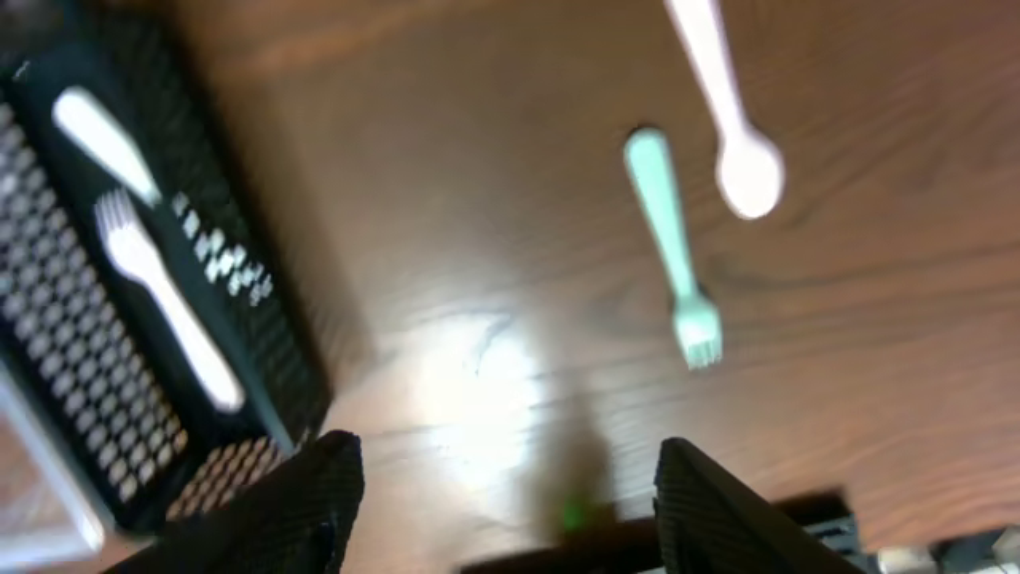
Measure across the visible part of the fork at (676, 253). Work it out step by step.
Physical span ~ 16.0 cm
Edge pixels: (640, 129), (709, 365)
Span in pixels = sqrt((709 - 640)**2 + (365 - 129)**2) = 246 px
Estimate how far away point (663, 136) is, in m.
0.30
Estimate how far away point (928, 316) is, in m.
0.33
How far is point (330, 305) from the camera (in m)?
0.34
